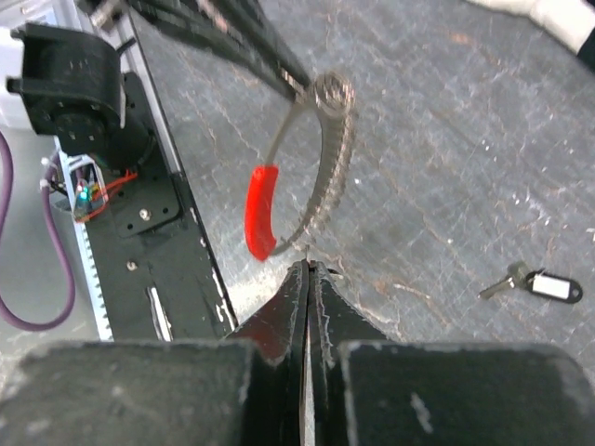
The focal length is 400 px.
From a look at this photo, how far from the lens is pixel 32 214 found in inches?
17.70

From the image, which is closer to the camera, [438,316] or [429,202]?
[438,316]

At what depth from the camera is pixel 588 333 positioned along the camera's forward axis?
32.6cm

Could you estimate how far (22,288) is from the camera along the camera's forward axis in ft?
1.388

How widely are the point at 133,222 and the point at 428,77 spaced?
0.343m

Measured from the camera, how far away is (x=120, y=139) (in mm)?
384

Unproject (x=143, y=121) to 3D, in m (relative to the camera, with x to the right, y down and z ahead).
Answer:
(-0.170, -0.113, 0.453)

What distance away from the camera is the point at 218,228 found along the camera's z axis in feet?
1.347

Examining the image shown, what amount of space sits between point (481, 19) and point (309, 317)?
46.1 cm

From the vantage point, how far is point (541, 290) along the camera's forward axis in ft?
1.110

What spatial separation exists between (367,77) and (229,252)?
0.238m

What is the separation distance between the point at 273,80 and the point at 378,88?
0.957 ft

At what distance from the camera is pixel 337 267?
0.379 metres

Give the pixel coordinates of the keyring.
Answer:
(331, 158)

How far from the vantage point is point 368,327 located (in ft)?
0.284

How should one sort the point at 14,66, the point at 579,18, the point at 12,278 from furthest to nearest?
the point at 12,278, the point at 579,18, the point at 14,66

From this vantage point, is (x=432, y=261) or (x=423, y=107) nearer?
(x=432, y=261)

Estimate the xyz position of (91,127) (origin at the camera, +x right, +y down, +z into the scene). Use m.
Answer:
(-0.170, -0.079, 0.337)
